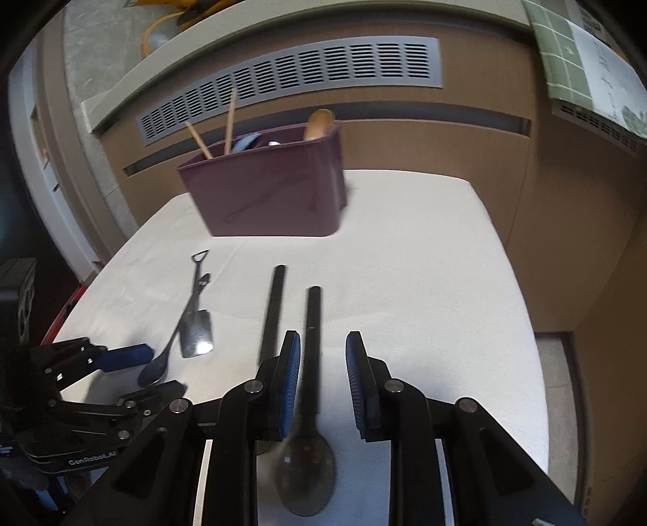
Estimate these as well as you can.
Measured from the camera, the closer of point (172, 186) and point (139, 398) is point (139, 398).
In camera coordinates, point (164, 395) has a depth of 134 mm.
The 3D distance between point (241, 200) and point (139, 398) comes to 213 mm.
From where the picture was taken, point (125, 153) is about 429 mm away.
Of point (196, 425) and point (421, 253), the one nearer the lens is point (196, 425).
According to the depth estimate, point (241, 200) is 251 mm from the camera.
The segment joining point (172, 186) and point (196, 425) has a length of 574 mm.
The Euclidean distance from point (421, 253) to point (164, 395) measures 244 mm.
